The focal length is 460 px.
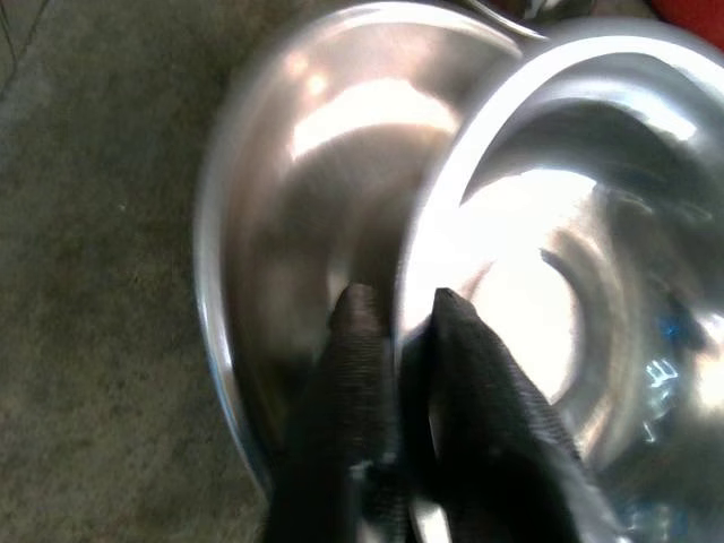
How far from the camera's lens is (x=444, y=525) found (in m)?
0.072

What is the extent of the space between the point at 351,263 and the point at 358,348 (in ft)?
0.248

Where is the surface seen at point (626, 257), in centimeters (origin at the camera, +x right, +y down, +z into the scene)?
(8.7, -0.2, 15.2)

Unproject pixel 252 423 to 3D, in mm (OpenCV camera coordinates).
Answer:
(-25, 35, 99)

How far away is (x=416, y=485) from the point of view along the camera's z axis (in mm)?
76

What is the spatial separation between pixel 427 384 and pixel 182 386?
0.064 meters

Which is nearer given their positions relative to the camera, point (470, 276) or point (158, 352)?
point (158, 352)

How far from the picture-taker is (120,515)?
0.098 meters

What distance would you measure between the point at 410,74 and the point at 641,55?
6.9 centimetres

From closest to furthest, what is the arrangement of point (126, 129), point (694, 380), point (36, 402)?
point (36, 402), point (126, 129), point (694, 380)

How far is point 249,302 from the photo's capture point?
0.117m

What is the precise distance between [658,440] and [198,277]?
5.79 inches

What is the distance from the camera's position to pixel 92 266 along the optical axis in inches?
4.29

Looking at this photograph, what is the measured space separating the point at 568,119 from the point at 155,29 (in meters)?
0.124

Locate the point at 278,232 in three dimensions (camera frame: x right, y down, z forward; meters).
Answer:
(-0.024, -0.009, 0.130)

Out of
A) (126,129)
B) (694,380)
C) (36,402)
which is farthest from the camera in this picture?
(694,380)

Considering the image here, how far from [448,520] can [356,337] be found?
0.104 feet

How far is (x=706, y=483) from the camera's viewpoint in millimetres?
135

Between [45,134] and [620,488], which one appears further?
[620,488]

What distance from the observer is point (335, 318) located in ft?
0.271

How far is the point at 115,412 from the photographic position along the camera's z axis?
0.338 ft

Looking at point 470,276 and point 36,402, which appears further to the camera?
point 470,276

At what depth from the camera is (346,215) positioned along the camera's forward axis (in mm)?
148
